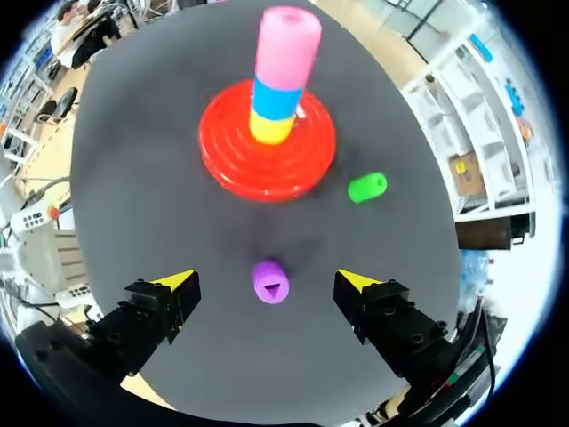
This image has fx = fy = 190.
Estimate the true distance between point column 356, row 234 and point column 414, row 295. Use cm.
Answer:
18.4 centimetres.
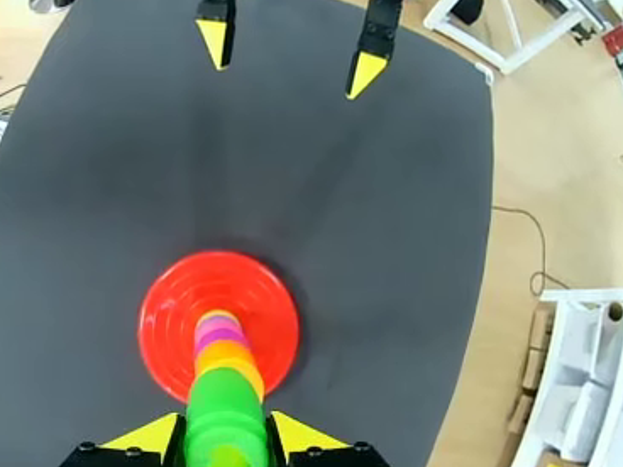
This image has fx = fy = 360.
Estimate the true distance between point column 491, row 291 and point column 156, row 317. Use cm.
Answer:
137.8 centimetres.
